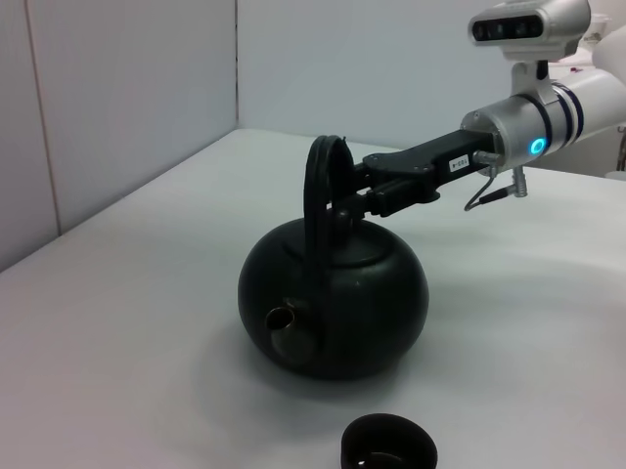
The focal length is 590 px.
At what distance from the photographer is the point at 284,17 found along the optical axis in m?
0.84

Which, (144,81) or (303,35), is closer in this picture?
(144,81)

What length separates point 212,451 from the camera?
1.158ft

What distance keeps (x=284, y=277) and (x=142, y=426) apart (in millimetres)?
126

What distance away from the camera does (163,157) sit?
745mm

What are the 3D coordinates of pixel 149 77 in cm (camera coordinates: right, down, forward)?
(-18.0, -18.3, 68.5)

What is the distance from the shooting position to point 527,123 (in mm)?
439

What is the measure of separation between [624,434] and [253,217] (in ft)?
1.30

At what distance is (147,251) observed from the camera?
0.57 meters

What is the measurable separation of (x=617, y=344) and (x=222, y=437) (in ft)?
1.02

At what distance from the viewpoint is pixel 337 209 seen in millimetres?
402

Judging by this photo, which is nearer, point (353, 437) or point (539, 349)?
point (353, 437)

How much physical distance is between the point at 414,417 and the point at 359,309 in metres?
0.08

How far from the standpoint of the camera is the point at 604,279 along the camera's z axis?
552mm

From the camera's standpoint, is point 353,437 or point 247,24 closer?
point 353,437

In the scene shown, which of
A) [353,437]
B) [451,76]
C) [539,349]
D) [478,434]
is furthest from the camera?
[451,76]

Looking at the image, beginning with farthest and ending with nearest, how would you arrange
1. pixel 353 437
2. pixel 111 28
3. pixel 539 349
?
pixel 111 28 > pixel 539 349 > pixel 353 437

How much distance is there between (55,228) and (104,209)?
0.07m

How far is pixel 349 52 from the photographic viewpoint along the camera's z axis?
32.93 inches

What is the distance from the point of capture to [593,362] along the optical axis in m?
0.44

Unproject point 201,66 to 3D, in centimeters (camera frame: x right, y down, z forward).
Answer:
(-13.8, -22.6, 79.4)

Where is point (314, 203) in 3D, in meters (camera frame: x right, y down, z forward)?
(0.005, -0.021, 0.372)

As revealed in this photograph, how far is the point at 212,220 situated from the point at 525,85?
0.34 m
